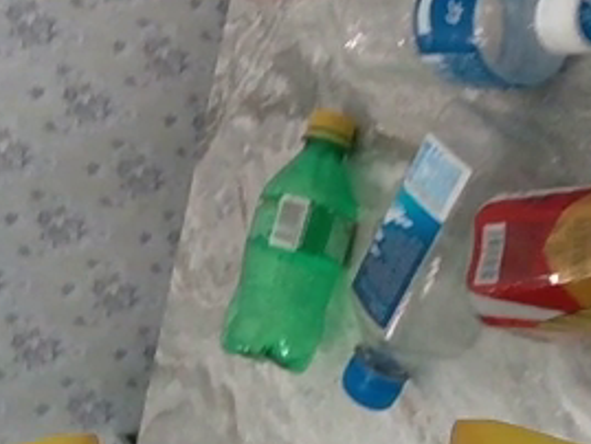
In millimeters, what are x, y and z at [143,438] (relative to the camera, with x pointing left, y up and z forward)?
(139, -196, 798)

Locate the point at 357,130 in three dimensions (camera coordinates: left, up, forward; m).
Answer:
(-0.040, 0.060, 0.557)

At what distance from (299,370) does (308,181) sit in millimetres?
115

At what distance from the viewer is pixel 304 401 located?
56.9 centimetres

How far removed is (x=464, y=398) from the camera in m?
0.441

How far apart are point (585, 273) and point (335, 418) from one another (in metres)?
0.260

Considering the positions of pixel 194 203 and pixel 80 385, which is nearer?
pixel 194 203

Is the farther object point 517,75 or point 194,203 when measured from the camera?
point 194,203

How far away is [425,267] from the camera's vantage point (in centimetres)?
39.8

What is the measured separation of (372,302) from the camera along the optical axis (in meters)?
0.424

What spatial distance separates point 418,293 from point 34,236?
0.480 metres

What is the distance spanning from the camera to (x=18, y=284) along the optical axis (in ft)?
2.569

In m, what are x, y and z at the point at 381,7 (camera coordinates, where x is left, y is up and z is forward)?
(-0.056, 0.140, 0.553)

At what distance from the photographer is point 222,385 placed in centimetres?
67.3

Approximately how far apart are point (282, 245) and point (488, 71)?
0.178 m

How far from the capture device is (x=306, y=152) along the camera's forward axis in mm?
547

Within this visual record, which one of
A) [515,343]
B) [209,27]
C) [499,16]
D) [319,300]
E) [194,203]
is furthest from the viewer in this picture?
[209,27]

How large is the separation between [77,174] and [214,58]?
0.174 m

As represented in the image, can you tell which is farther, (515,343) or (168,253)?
(168,253)

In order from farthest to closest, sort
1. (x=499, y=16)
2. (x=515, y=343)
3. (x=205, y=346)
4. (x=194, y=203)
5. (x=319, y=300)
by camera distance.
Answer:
1. (x=194, y=203)
2. (x=205, y=346)
3. (x=319, y=300)
4. (x=515, y=343)
5. (x=499, y=16)

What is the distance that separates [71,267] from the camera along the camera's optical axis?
0.803 metres

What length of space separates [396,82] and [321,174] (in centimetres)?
7.3

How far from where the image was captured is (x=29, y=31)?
74.5cm
